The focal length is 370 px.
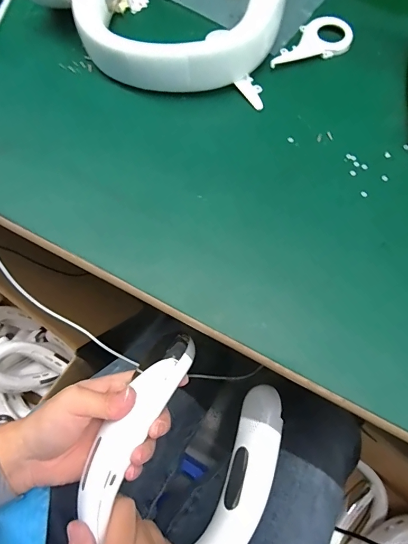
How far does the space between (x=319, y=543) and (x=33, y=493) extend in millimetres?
301

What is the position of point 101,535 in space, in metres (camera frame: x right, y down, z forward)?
(-0.078, 0.201, 0.284)

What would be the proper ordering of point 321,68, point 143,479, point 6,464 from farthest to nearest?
point 143,479, point 321,68, point 6,464

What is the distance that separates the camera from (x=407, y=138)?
324 millimetres

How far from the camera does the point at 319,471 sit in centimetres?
43.4

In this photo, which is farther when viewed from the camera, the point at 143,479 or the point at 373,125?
the point at 143,479

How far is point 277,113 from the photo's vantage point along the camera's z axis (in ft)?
1.10

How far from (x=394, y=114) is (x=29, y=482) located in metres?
0.45

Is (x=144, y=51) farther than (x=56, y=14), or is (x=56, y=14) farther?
(x=56, y=14)

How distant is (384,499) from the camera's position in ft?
2.77

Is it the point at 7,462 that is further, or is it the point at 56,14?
the point at 56,14

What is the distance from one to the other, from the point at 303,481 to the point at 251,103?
1.328 ft

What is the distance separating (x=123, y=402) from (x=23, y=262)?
1.395ft

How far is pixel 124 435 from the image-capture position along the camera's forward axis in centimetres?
30.9

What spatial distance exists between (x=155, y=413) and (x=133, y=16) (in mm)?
399

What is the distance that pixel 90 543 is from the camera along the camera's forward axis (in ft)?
0.93

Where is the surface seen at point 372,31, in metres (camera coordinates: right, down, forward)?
(0.169, -0.241, 0.375)

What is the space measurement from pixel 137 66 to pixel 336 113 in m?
0.18

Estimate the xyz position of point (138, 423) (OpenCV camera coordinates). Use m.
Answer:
(-0.055, 0.127, 0.313)

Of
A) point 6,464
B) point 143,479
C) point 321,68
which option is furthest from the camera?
point 143,479

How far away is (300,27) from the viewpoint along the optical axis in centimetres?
37.4

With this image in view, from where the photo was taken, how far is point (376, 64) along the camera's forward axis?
0.35 metres

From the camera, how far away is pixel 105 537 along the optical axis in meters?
0.28
